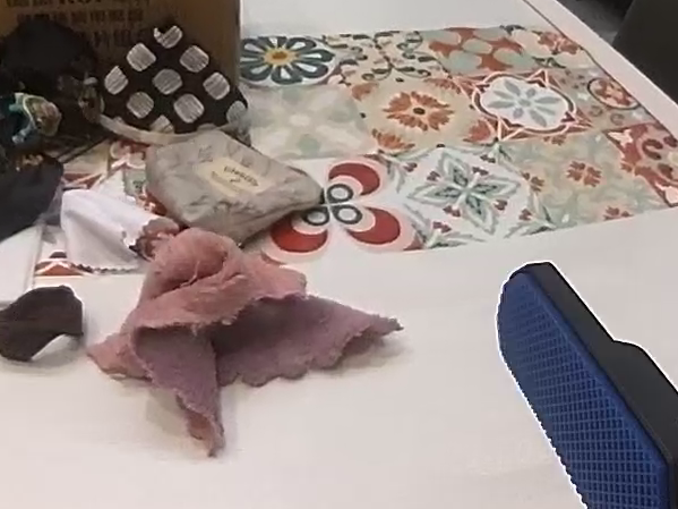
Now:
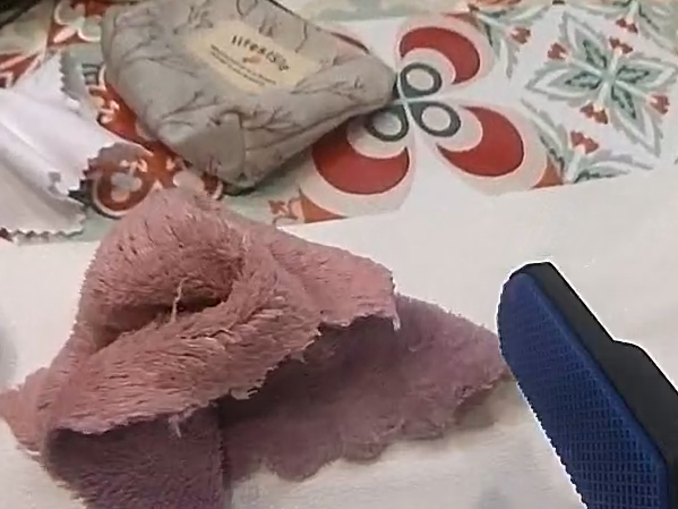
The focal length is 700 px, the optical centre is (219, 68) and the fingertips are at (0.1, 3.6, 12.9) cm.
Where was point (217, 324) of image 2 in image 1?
[214, 281]
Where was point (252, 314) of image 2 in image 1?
[232, 275]
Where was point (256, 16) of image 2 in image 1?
[239, 155]
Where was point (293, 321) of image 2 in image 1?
[252, 283]
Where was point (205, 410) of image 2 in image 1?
[208, 329]
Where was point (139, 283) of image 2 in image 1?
[178, 265]
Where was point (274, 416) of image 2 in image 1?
[242, 351]
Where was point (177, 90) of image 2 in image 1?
[191, 193]
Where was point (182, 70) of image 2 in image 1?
[194, 184]
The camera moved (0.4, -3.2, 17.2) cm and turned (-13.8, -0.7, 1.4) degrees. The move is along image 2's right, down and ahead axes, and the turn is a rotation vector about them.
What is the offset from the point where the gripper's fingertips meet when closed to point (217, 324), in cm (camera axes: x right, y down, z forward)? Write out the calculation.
Match in image 1: (214, 281)
Lens distortion: small
Corrected for the turn = (214, 281) rotated by (13.8, 0.7, -1.4) degrees = (226, 106)
Parallax in y = 106 - 324 = -218 px
Pixels from centre = 106 - 68 = 38 px
Depth = (focal length * move down - pixels from centre * move ahead) / parallax = (700 * (-3.2) - 38 * 17.2) / (-218) = (-2240 - 653.6) / (-218) = -2893.6 / (-218) = 13.3 cm
Right of the camera ~ 0.0 cm
Down from the camera ~ 5.1 cm
From the fingertips = (right, down, depth) - fingertips = (0.0, 5.1, 13.3) - (0.1, 3.6, 12.9) = (-0.1, 1.5, 0.4) cm
Between the fingers? maybe
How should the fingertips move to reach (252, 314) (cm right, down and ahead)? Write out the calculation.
Match in image 1: (232, 275)
Lens distortion: small
Corrected for the turn = (232, 275) rotated by (13.8, 0.7, -1.4) degrees = (243, 100)
Parallax in y = 100 - 314 = -214 px
Pixels from centre = 100 - 68 = 32 px
Depth = (focal length * move down - pixels from centre * move ahead) / parallax = (700 * (-3.2) - 32 * 17.2) / (-214) = (-2240 - 550.4) / (-214) = -2790.4 / (-214) = 13.0 cm
Right of the camera ~ 0.7 cm
Down from the camera ~ 4.8 cm
From the fingertips = (right, down, depth) - fingertips = (0.7, 4.8, 13.0) - (0.1, 3.6, 12.9) = (0.6, 1.2, 0.1) cm
Between the fingers? maybe
